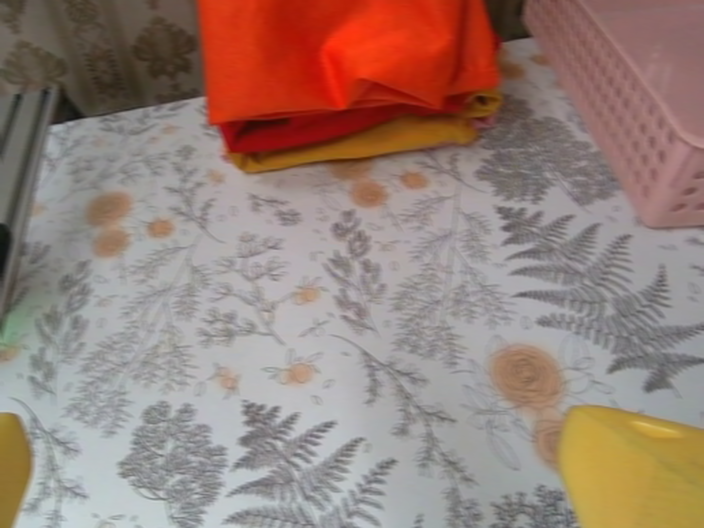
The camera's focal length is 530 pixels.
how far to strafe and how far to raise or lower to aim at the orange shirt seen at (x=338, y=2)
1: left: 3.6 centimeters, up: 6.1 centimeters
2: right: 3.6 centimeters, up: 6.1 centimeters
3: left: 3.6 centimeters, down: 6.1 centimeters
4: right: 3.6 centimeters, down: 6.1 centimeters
2: right: 3.6 centimeters, up: 6.1 centimeters
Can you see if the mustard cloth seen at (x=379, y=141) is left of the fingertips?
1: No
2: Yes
1: No
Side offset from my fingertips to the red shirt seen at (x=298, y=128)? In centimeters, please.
right: 0.9 centimeters
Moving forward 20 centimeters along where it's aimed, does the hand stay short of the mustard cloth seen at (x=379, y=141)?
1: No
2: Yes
2: Yes
